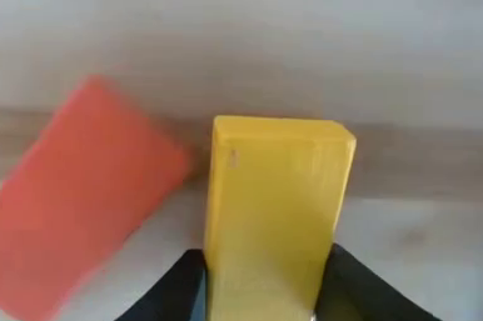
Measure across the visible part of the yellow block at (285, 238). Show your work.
True size: about 2.9 cm
Opposite edges: (205, 232), (331, 242)
Size in pixels = sqrt((331 - 205)^2 + (242 - 232)^2) = 126 px
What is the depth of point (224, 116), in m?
0.097
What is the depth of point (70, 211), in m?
0.094
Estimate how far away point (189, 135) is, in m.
0.105
